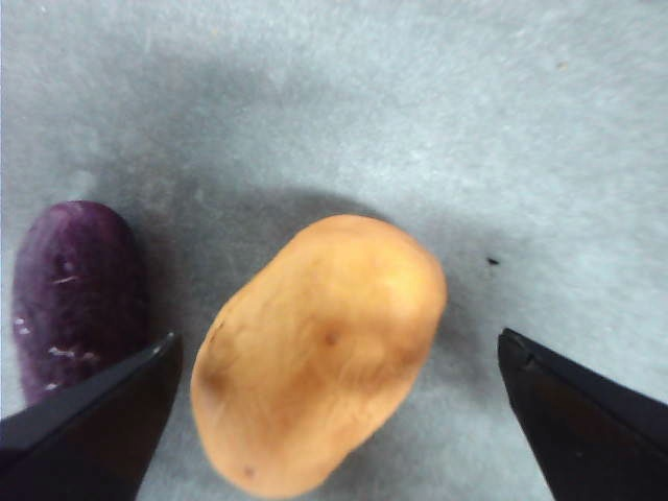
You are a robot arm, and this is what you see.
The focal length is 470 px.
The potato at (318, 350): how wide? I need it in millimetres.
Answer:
56 mm
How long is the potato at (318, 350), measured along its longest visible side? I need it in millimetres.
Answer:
89 mm
